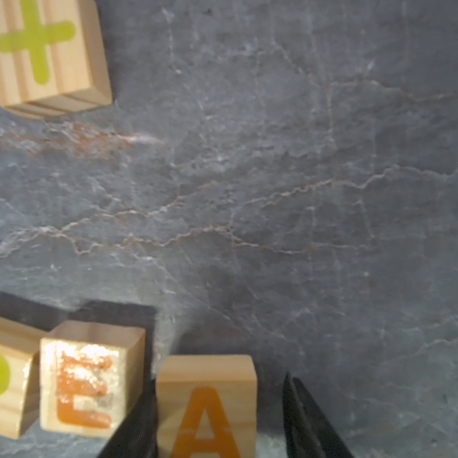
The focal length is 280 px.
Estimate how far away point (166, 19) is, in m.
0.089
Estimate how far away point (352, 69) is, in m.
0.088
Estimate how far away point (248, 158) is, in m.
0.092
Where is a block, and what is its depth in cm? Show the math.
Position in the image: (204, 386)
Edges: (159, 415), (256, 414)
Apparent size = √((256 − 159)² + (415 − 414)²) = 97 px
Physical size ≈ 2.8 cm
Distance = focal length × physical size ÷ apparent size = 280 × 2.8 ÷ 97 = 8.1 cm
